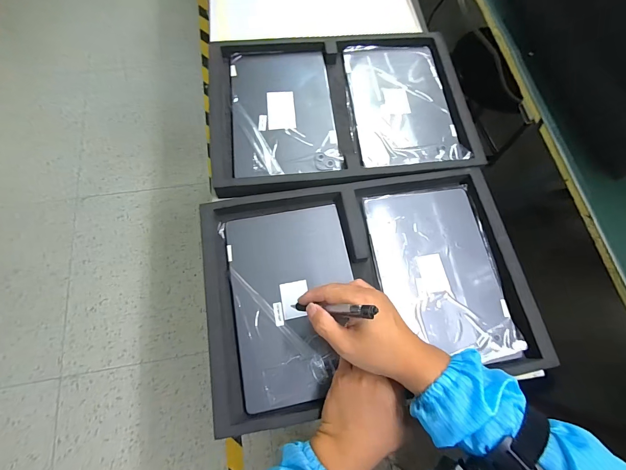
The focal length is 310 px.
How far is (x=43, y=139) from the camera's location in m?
1.17

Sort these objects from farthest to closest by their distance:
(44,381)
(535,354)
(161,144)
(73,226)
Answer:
(161,144), (73,226), (44,381), (535,354)

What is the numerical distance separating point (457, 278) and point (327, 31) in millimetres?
567

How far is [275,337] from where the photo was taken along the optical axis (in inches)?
15.60

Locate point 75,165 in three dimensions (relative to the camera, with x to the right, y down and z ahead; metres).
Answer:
(-0.874, -0.254, 1.128)

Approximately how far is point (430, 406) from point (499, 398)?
6.1 centimetres

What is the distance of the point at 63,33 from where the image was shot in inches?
50.85

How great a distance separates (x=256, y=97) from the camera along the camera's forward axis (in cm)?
51.8

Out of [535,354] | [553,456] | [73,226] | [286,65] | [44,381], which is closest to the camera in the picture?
[553,456]

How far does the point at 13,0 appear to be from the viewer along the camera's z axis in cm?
130.1

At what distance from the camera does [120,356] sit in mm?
913

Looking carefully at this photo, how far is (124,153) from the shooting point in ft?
3.78

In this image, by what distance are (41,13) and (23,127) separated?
52.6 centimetres

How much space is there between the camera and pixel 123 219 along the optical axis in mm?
1055

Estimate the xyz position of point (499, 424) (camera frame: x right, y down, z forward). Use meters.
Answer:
(0.165, 0.168, 0.271)

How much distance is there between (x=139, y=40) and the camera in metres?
1.33

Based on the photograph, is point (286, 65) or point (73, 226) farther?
point (73, 226)

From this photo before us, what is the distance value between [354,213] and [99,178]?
108.2 centimetres

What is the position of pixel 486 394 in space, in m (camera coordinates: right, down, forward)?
(0.160, 0.147, 0.284)

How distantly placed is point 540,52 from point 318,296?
1.505 ft

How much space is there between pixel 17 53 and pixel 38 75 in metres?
0.13

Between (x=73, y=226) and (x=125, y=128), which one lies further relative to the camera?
(x=125, y=128)

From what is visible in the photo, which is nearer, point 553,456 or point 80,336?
point 553,456
